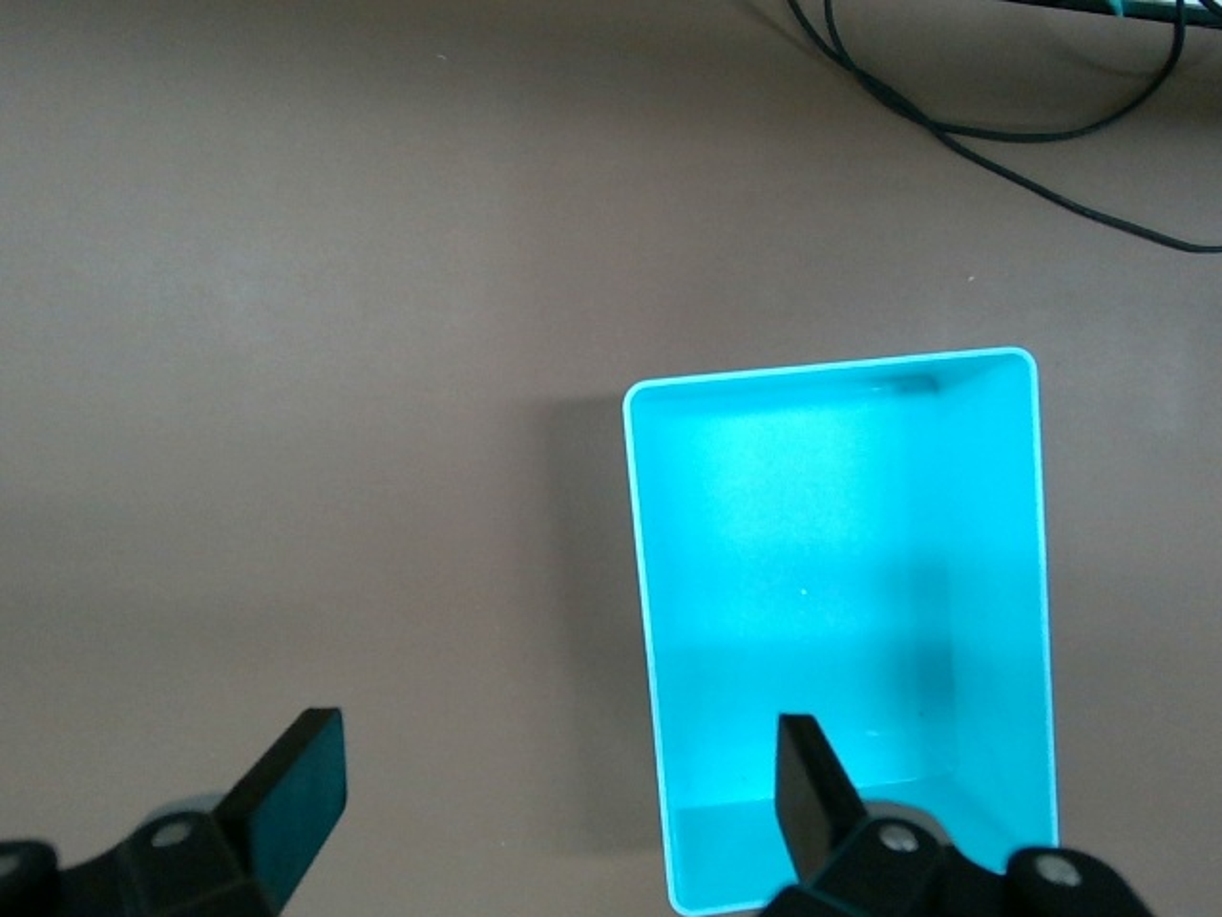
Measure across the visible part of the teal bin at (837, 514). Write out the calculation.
Actual size ≈ 25.3 cm
Opposite edges: (647, 649), (1047, 613)
Apparent size = √((1047 - 647)² + (649 - 613)²) = 402 px
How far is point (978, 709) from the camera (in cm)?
50.7
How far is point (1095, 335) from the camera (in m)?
0.53
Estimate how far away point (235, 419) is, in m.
0.50
